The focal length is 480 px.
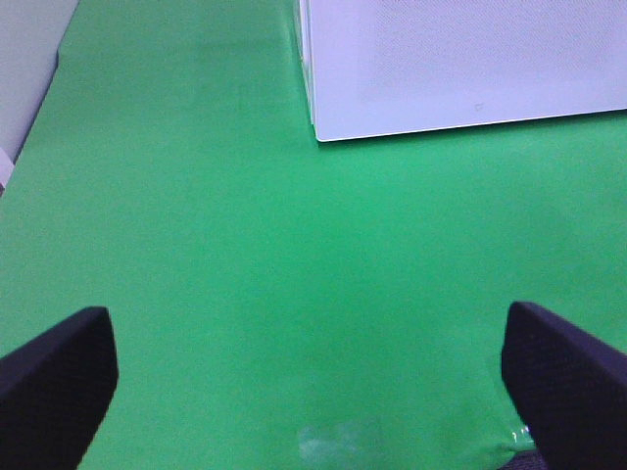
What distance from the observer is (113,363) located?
0.12 m

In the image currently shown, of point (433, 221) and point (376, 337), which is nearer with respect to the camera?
point (376, 337)

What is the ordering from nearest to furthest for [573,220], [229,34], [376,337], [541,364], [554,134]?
1. [541,364]
2. [376,337]
3. [573,220]
4. [554,134]
5. [229,34]

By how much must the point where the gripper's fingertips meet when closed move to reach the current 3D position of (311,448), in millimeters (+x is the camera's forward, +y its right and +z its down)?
(224, 0, 135)

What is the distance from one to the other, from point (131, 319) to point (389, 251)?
0.785ft

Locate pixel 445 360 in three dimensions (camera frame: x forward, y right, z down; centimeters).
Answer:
(38.2, 10.5, 11.6)

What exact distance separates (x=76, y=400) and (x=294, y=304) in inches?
12.85

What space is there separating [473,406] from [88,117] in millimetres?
550

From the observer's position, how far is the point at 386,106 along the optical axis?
0.52 meters

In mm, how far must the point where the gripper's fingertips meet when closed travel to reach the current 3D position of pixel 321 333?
291

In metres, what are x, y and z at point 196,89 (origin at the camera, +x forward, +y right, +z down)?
(0.652, -0.155, -0.167)

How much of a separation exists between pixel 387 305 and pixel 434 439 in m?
0.11

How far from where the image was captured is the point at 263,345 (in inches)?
15.74

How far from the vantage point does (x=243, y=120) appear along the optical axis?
0.60 meters

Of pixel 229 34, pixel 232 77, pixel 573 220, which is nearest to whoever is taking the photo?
pixel 573 220

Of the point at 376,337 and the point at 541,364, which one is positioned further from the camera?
the point at 376,337

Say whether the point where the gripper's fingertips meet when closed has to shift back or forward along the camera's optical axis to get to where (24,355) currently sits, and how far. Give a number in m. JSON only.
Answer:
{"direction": "back", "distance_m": 0.029}

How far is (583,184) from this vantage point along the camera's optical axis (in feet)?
1.64

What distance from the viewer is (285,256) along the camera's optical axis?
0.46m

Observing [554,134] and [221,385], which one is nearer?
[221,385]

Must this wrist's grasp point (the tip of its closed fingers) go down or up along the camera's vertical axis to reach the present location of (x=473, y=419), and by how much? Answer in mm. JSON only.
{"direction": "down", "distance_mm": 117}

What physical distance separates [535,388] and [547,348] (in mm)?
12

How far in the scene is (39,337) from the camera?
9.9cm

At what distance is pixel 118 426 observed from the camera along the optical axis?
364mm

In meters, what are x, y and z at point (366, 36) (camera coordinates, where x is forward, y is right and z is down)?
(0.457, 0.052, -0.167)

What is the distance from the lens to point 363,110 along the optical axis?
20.35 inches

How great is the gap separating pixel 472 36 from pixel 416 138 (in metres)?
0.13
